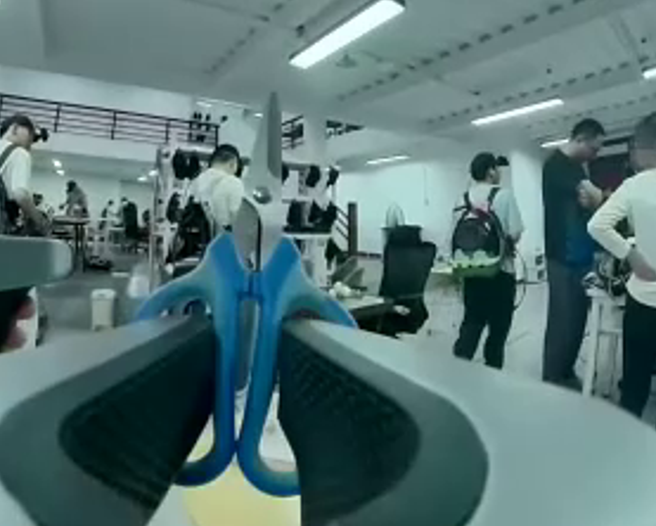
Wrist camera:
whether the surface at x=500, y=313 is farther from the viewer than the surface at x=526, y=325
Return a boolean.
false
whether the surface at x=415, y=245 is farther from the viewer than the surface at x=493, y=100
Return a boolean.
false
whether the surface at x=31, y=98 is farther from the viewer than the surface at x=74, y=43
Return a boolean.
true
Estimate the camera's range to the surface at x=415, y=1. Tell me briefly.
Approximately 2.25 meters.
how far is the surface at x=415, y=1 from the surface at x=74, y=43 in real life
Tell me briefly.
Just about 3.23 meters.
